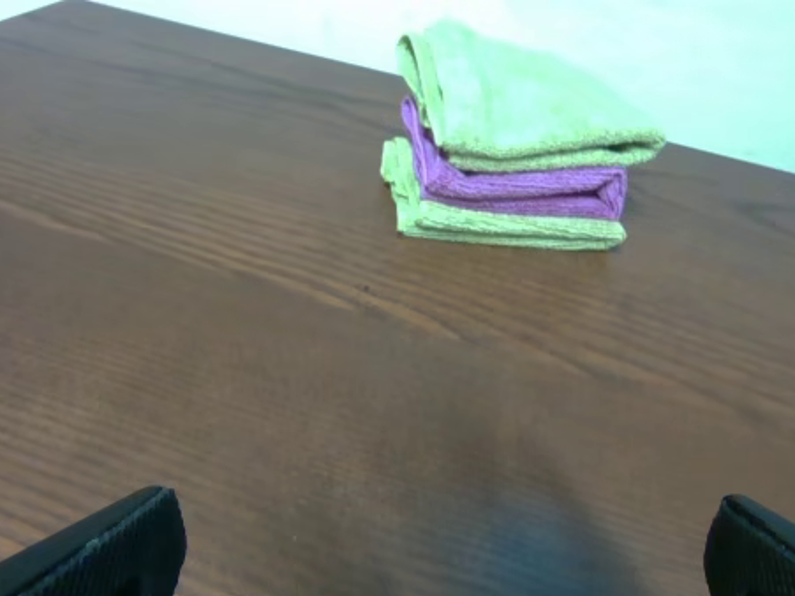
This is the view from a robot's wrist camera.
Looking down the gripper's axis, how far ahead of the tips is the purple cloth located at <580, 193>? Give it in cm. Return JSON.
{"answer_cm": 30.7}
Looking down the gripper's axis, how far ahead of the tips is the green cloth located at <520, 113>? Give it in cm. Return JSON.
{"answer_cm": 30.1}
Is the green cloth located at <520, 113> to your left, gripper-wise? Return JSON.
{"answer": false}
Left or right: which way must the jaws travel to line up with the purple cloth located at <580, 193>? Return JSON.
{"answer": "right"}
